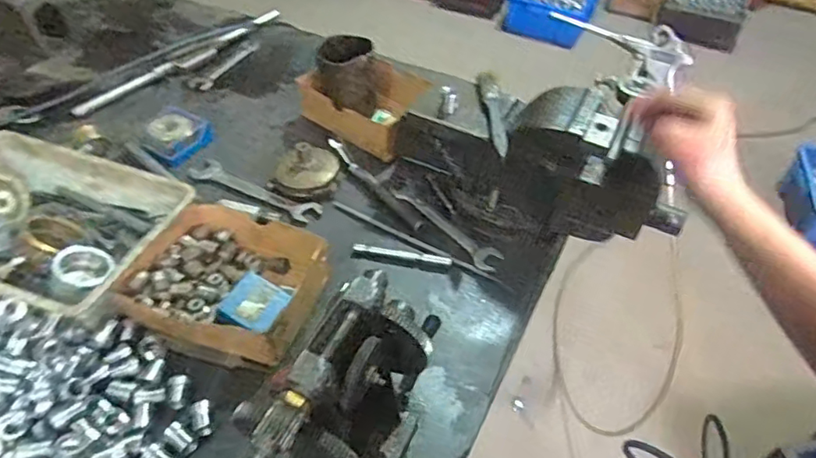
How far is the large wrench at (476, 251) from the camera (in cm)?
68.3
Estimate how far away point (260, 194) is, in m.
0.692
